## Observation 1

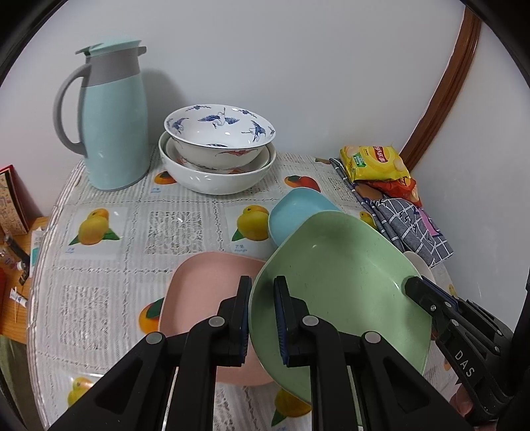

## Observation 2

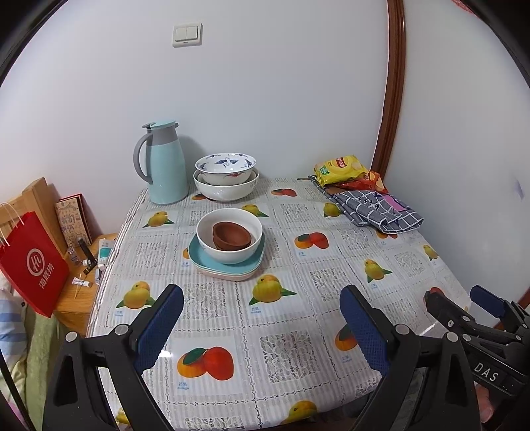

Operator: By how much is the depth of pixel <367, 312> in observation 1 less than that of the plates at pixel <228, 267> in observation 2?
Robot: 0.216m
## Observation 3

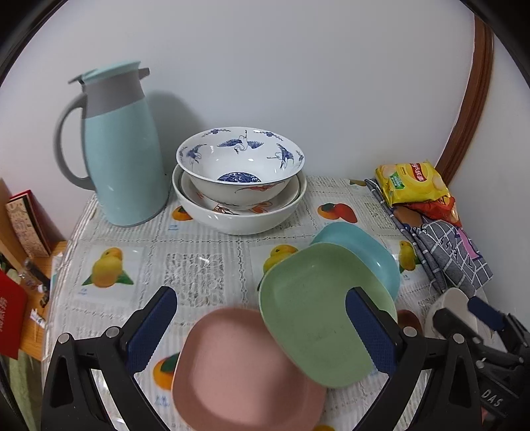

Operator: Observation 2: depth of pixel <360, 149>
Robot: Approx. 0.750m
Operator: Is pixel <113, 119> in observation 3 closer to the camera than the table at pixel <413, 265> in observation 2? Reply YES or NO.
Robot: YES
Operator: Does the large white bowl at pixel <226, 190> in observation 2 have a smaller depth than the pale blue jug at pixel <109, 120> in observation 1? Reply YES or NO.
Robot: NO
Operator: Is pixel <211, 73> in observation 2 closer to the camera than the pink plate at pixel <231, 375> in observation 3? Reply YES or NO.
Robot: NO
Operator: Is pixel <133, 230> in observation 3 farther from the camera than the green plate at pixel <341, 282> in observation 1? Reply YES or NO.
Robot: YES
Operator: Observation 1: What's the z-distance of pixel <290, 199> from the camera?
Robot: Approx. 0.315m
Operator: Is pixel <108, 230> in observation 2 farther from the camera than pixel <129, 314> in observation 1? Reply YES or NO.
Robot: YES
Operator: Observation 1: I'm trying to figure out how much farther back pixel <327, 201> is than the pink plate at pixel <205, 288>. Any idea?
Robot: Approx. 0.111m
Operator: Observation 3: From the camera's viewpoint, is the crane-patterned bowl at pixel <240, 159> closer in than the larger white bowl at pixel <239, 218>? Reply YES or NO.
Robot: NO
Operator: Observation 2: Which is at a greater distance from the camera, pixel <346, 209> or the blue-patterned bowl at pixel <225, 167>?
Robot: The blue-patterned bowl at pixel <225, 167>
